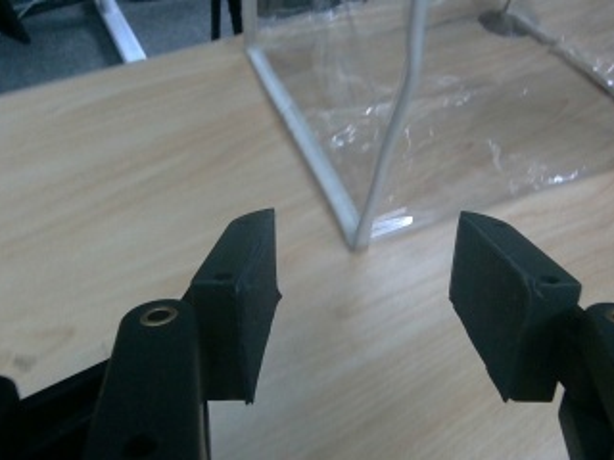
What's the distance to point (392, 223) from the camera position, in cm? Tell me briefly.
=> From the viewpoint of this photo, point (392, 223) is 23.0 centimeters away.
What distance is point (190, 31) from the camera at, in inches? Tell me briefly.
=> The depth of point (190, 31) is 57.8 inches.
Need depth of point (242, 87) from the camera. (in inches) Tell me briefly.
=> Point (242, 87) is at a depth of 11.8 inches.
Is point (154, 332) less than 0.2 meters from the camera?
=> yes
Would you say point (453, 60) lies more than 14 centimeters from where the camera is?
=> yes
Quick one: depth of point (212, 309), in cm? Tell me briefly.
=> The z-distance from the camera to point (212, 309) is 7.6 centimeters.
